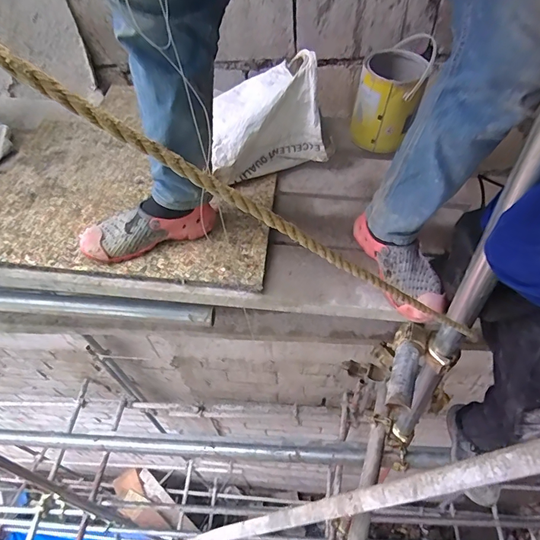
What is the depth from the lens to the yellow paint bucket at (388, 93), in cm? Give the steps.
Edge pixels: (416, 33), (376, 153)
True span across the line of sight ≈ 33.2 cm
Span in the image = √((416 − 376)² + (153 − 33)²) = 126 px
Focal length ≈ 390 px
Distance from the camera = focal length × true span / span in the image = 390 × 33.2 / 126 = 102.8 cm
